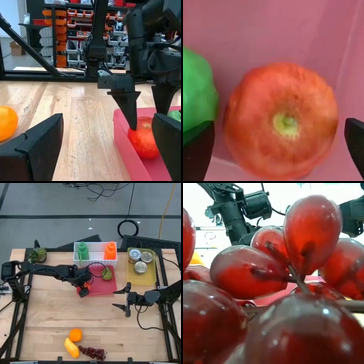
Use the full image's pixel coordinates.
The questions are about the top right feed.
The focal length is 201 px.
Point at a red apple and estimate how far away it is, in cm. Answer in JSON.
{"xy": [280, 120], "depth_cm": 10.0}
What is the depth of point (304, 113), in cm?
10.1
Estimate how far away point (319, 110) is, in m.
0.102
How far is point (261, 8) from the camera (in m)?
0.173
